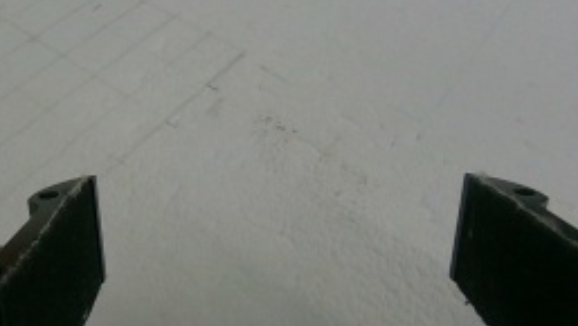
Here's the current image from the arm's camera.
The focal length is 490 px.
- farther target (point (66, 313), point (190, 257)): point (190, 257)
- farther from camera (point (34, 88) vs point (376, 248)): point (34, 88)
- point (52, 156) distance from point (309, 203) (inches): 3.6
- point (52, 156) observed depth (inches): 6.4
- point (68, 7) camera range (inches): 8.4
